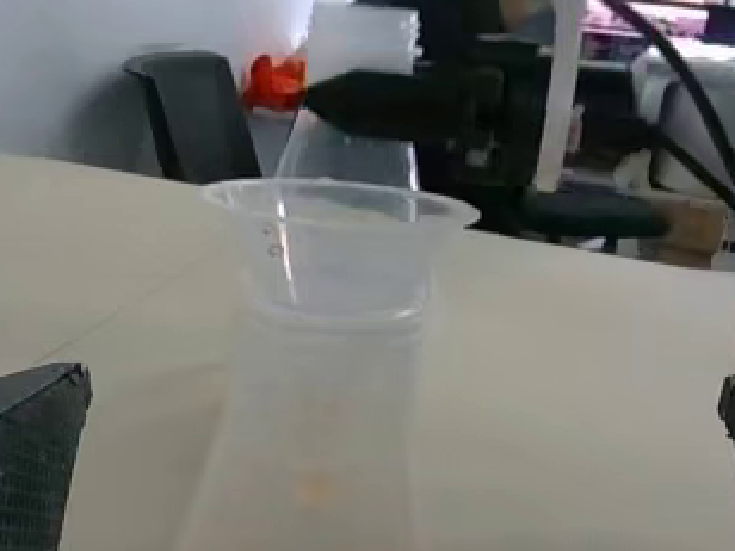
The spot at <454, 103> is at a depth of 33.8 centimetres.
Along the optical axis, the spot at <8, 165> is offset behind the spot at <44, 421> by 76.5 centimetres.
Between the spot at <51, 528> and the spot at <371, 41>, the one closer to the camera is the spot at <51, 528>.
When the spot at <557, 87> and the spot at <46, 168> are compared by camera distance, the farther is the spot at <46, 168>.
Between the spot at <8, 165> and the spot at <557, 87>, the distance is 65.1 centimetres.
